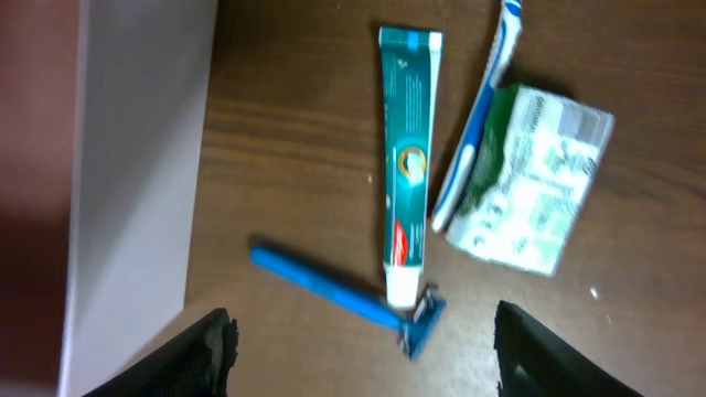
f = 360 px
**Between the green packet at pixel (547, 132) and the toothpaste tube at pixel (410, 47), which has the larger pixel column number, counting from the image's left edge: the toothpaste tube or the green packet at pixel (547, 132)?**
the green packet

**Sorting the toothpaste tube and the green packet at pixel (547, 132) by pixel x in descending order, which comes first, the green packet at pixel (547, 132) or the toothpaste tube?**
the green packet

